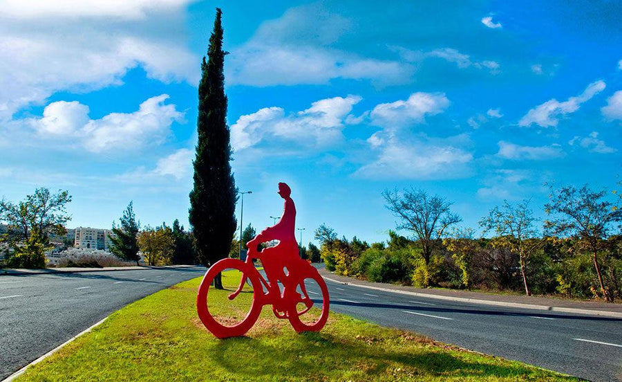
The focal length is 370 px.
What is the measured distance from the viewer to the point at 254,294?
7281 millimetres

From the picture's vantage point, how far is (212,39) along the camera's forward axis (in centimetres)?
1877

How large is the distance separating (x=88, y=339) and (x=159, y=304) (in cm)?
444

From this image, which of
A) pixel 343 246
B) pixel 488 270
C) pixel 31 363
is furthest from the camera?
pixel 343 246

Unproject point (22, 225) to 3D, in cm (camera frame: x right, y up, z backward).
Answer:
(-2543, -302, -3278)

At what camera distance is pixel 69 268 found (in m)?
33.3

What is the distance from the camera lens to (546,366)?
5.80 meters

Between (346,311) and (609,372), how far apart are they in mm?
7347

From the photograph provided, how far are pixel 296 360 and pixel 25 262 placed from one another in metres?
35.0

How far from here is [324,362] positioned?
214 inches

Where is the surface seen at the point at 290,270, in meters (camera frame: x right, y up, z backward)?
(-0.42, -1.62, -7.61)

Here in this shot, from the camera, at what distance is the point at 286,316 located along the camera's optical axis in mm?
7379

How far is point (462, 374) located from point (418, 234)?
22.5 meters

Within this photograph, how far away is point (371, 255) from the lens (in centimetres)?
3400

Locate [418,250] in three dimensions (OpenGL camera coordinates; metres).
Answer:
(7.72, -4.24, -26.70)

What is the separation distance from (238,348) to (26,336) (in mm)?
4322

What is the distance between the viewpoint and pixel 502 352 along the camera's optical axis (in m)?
6.74

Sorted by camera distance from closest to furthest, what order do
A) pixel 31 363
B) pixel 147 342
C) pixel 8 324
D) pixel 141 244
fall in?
pixel 31 363 < pixel 147 342 < pixel 8 324 < pixel 141 244

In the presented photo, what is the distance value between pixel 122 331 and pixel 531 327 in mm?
9780

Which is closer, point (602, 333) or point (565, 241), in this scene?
point (602, 333)

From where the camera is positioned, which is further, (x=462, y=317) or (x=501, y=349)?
(x=462, y=317)

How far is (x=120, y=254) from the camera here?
57.6 m

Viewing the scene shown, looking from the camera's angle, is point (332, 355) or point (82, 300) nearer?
point (332, 355)
